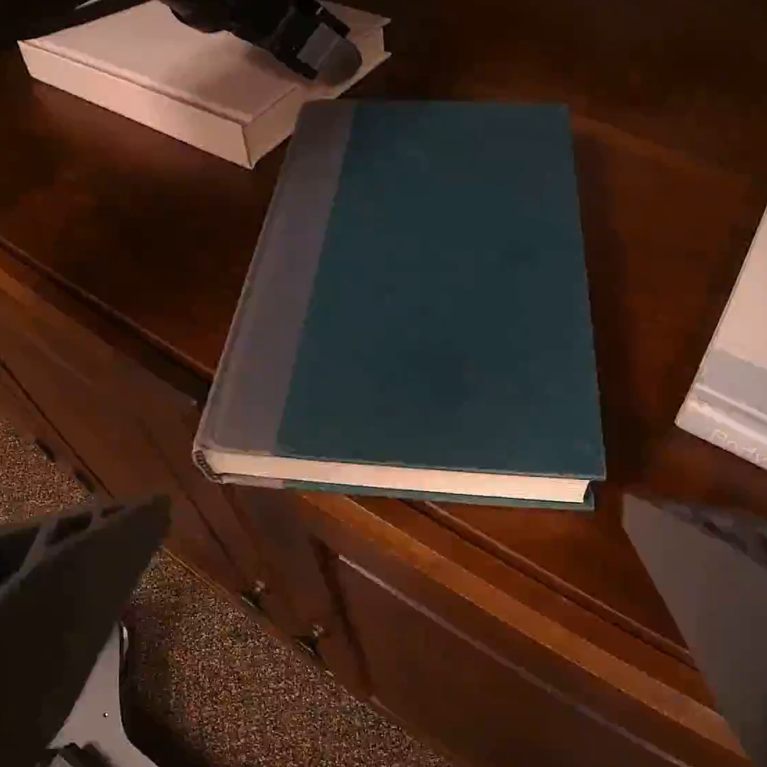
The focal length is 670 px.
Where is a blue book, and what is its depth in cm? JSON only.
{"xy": [410, 339], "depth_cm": 29.0}
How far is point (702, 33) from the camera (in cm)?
35.8
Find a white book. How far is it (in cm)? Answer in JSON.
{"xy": [213, 91], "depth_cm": 41.6}
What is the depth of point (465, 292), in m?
0.31
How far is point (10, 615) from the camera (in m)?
0.07
